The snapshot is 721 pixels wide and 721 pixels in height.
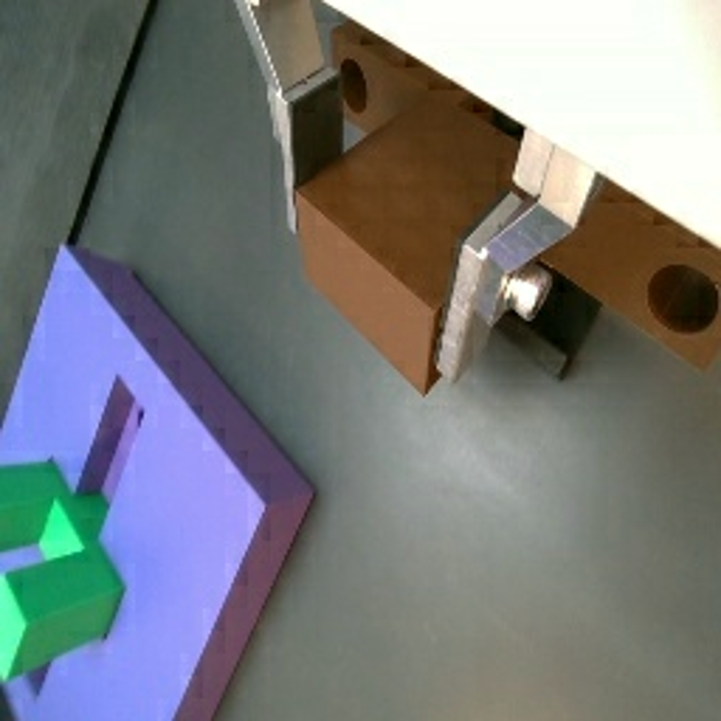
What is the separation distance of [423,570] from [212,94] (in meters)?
0.299

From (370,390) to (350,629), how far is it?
0.352 ft

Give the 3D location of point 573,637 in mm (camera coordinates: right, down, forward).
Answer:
(106, 99, 209)

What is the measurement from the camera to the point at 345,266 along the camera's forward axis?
15.5cm

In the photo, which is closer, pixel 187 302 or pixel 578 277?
pixel 578 277

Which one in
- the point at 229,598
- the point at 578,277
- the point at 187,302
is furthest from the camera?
the point at 187,302

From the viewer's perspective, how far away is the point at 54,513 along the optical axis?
0.292m

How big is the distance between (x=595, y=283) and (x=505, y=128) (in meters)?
0.073

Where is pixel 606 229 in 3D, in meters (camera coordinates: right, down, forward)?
(0.093, -0.037, 0.159)

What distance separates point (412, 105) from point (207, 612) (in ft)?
0.722

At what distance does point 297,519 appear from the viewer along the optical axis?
267 mm

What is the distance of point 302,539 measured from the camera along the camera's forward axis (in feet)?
0.915

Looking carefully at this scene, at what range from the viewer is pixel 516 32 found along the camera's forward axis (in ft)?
0.217

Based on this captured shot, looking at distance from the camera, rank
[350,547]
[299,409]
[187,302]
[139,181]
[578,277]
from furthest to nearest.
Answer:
[139,181] > [187,302] > [299,409] > [350,547] > [578,277]

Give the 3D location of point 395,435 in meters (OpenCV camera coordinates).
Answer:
(0.025, 0.031, 0.256)

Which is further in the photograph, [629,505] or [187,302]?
[187,302]

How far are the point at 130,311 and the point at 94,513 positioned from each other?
107 mm

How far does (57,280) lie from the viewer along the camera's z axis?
32.3cm

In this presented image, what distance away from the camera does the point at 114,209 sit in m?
0.384

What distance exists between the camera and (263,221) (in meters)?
0.309

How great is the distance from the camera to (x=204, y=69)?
0.345 m

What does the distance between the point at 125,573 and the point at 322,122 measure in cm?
23.9

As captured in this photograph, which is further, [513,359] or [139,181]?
[139,181]
